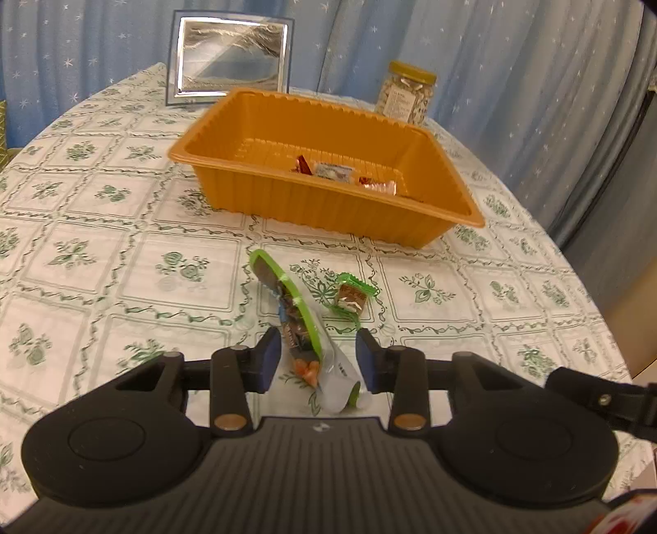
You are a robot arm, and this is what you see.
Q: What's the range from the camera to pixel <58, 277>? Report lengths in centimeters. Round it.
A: 17
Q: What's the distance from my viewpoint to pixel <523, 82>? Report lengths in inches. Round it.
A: 27
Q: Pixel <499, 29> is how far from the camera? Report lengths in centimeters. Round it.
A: 61
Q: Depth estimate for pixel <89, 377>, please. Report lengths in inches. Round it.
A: 5
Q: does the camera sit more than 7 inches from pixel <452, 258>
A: Yes
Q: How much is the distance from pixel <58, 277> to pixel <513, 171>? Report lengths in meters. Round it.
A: 1.31
